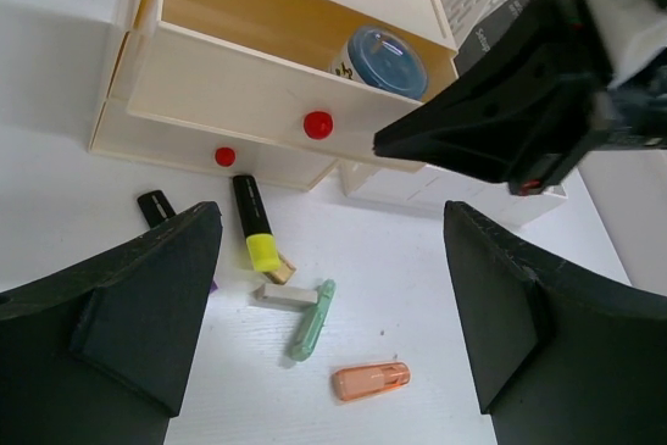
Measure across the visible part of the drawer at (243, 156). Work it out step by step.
Real span ~ 22.3 cm
Opposite edges: (97, 124), (325, 175)
Span in pixels = sqrt((325 - 97)**2 + (175 - 124)**2) = 234 px
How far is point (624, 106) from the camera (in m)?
0.226
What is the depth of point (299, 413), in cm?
40.5
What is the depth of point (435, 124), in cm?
26.1
